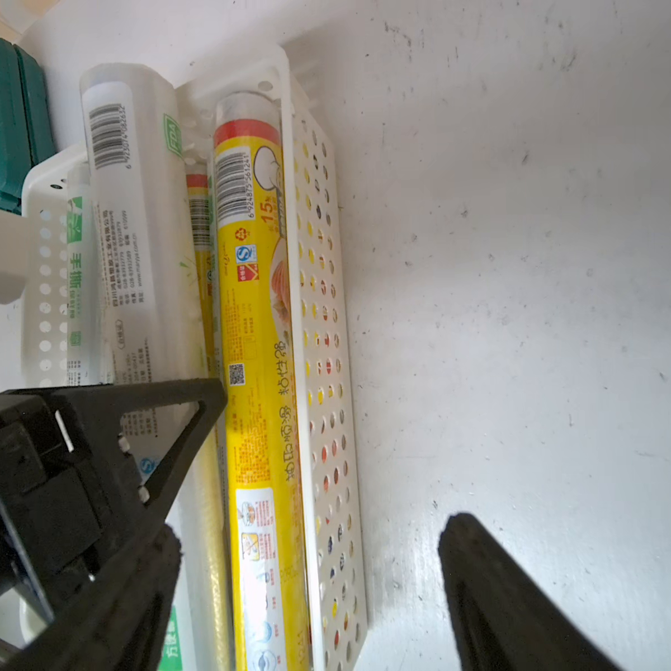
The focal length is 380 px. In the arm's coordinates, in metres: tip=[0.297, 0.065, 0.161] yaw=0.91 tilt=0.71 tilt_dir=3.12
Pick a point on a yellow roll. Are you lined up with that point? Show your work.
Yellow roll: pixel (256, 348)
Going straight down, the gripper lands at: (412, 439)
Offset right in the picture ≈ -0.070 m
Offset up in the picture ≈ 0.051 m
Picture right, in the arm's axes = (cos(yaw), sin(yaw)) = (cos(0.91), sin(0.91)) = (0.614, 0.790)
Picture up, in the arm's axes = (-sin(yaw), cos(yaw)) = (-0.790, 0.614)
Move = offset right × picture right + offset up × picture up = -0.070 × (0.614, 0.790) + 0.051 × (-0.790, 0.614) = (-0.083, -0.024) m
Goal = tip + move = (0.297, 0.065) + (-0.083, -0.024) = (0.214, 0.041) m
Length of the move = √((-0.083)² + (-0.024)²) = 0.086 m
Lined up (within 0.02 m)? 0.086 ≥ 0.02, so no
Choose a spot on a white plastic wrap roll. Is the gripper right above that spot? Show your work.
White plastic wrap roll: pixel (135, 232)
Going straight down, the gripper lands at: (412, 439)
Offset right in the picture ≈ -0.117 m
Offset up in the picture ≈ 0.104 m
Picture right, in the arm's axes = (cos(yaw), sin(yaw)) = (cos(0.91), sin(0.91)) = (0.614, 0.790)
Picture up, in the arm's axes = (-sin(yaw), cos(yaw)) = (-0.790, 0.614)
Move = offset right × picture right + offset up × picture up = -0.117 × (0.614, 0.790) + 0.104 × (-0.790, 0.614) = (-0.154, -0.029) m
Goal = tip + move = (0.297, 0.065) + (-0.154, -0.029) = (0.143, 0.036) m
Length of the move = √((-0.154)² + (-0.029)²) = 0.157 m
Lined up (within 0.02 m)? 0.157 ≥ 0.02, so no
